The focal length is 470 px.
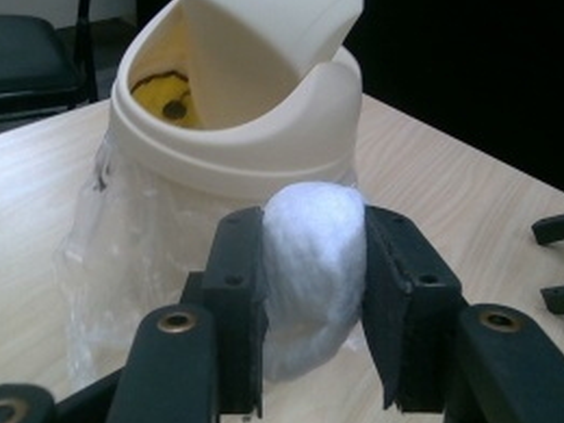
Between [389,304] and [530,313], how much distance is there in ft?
1.119

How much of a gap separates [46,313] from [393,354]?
270mm

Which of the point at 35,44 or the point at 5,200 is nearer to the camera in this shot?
the point at 5,200

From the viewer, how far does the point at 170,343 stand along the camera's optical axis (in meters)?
0.064

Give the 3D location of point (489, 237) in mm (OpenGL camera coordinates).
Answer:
(187, -24, -432)

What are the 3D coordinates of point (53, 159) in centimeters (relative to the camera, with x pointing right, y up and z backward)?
(-19.9, 4.5, -40.1)

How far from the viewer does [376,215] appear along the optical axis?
3.93 inches

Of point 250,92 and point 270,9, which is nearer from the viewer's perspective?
point 270,9

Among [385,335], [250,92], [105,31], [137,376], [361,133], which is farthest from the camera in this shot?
[105,31]

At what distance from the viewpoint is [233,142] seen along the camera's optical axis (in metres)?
0.206

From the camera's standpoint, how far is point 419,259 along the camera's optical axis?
8.3 cm

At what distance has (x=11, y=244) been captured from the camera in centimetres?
32.4

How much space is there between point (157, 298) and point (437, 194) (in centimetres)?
32.3

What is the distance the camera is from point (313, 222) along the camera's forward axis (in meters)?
0.096

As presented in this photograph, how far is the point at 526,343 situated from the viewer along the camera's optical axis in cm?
6.5

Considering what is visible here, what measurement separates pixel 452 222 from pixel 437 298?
386mm

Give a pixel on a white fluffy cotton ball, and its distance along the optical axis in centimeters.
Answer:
(313, 272), 9.3 centimeters

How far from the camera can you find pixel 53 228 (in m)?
0.343

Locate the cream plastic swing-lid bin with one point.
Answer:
(241,120)
